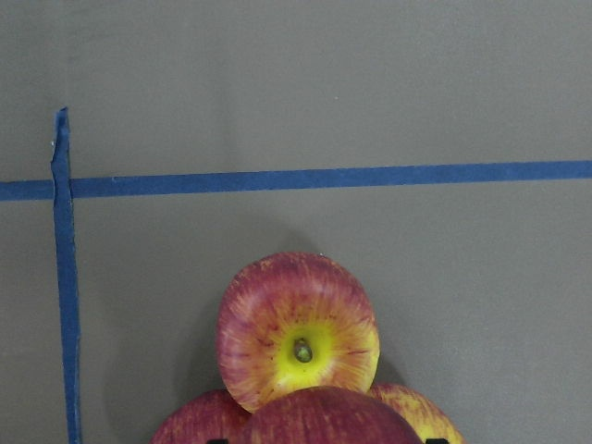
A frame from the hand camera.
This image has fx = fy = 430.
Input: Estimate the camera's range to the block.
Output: This photo doesn't show any block.
Input: Does this frame include the held apple? Yes or no?
Output: Yes.
Input: Camera-to-yellow dimple range?
Output: It's about 15.9 centimeters away.
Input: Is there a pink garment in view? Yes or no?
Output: No.
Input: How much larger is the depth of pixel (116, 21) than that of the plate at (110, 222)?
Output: I don't see any plate in this image.
